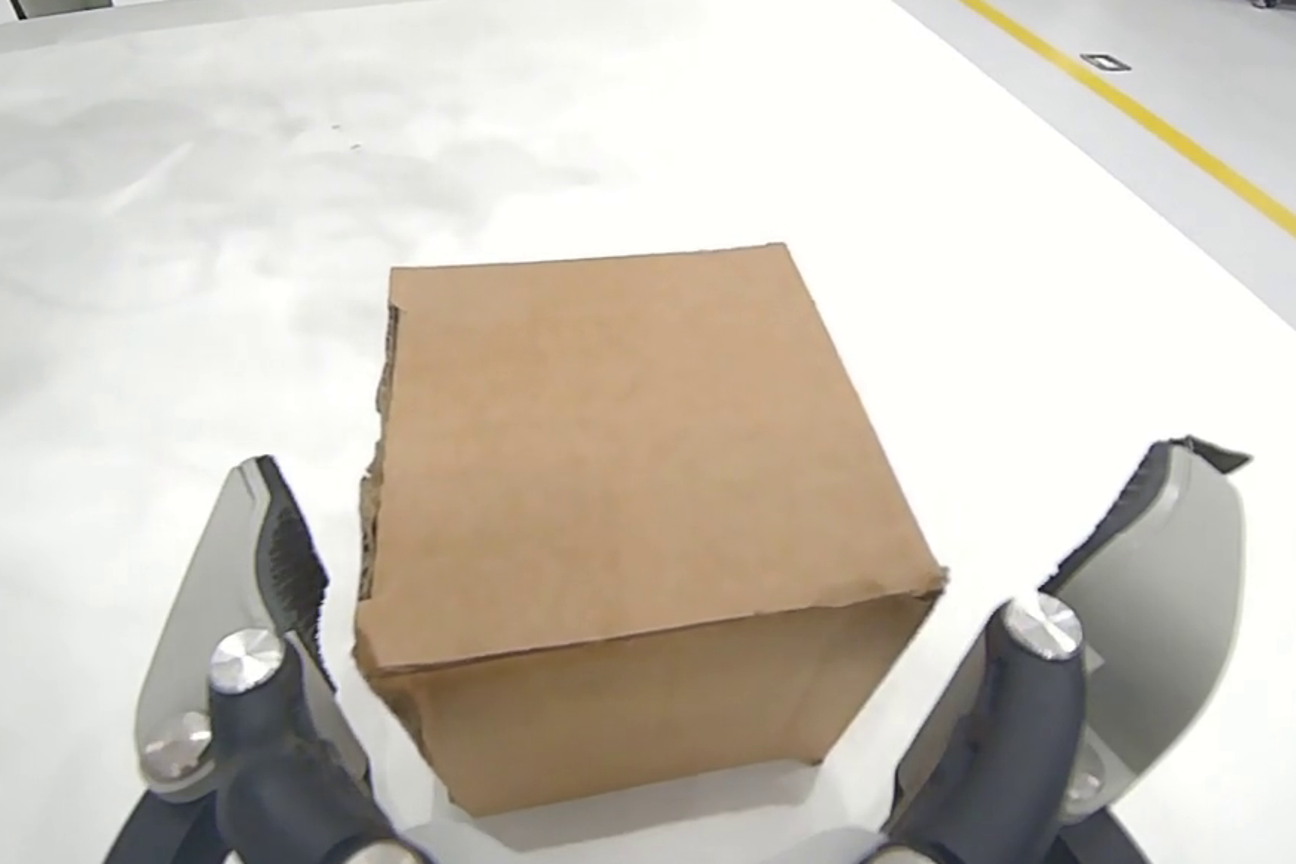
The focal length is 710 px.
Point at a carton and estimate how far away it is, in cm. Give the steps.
Position in the image: (621, 447)
Opposite edges: (362, 546), (912, 509)
Apparent size = √((912 - 362)² + (546 - 509)²) = 551 px
Actual size ≈ 8.0 cm
Distance from the camera = focal length × actual size / apparent size = 710 × 8.0 / 551 = 10.3 cm
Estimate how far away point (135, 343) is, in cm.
24.0
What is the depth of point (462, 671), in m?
0.092
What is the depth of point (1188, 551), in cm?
7.1
